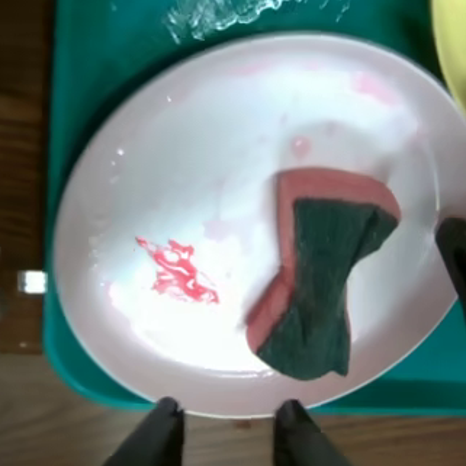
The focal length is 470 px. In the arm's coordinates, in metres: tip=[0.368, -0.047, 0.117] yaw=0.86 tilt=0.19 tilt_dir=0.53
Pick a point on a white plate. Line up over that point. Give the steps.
White plate: pixel (280, 102)
Spot straight below the gripper: (178, 195)
Gap right in the image ≈ 0.042 m
Gap up in the image ≈ 0.037 m
Image right, in the arm's axes = (cos(yaw), sin(yaw)) = (cos(0.86), sin(0.86)) = (0.652, 0.758)
Image up, in the arm's axes = (-sin(yaw), cos(yaw)) = (-0.758, 0.652)
Move = gap right × image right + gap up × image up = 0.042 × (0.652, 0.758) + 0.037 × (-0.758, 0.652) = (-0.001, 0.056) m
Goal = tip + move = (0.368, -0.047) + (-0.001, 0.056) = (0.367, 0.009) m
Distance to move = √((-0.001)² + 0.056²) = 0.056 m
Already lined up (within 0.02 m)? 0.056 ≥ 0.02, so no
